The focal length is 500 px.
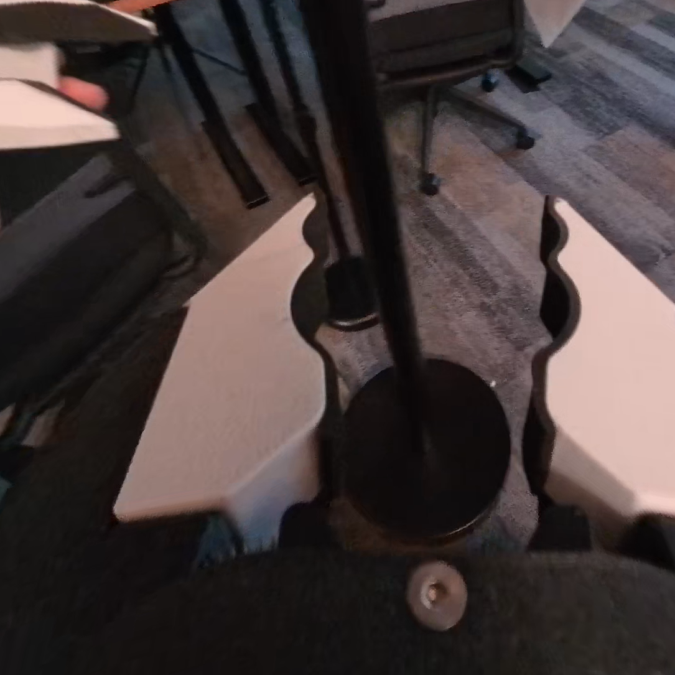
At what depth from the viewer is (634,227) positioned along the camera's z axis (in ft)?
4.304

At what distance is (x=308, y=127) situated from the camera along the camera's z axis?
0.954 m

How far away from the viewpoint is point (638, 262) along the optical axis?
125.5 centimetres

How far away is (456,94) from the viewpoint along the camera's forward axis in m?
1.529

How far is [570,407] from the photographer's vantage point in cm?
7.1

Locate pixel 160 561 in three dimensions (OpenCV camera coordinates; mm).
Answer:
(-18, 23, 67)

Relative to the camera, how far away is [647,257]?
125.4 centimetres

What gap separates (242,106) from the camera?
2028 mm

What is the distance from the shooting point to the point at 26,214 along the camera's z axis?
828 millimetres

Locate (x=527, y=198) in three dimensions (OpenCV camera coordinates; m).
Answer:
(0.611, -0.454, 1.462)

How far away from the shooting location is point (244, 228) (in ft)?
5.459

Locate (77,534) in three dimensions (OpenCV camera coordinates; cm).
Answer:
(-2.8, 2.1, 7.1)
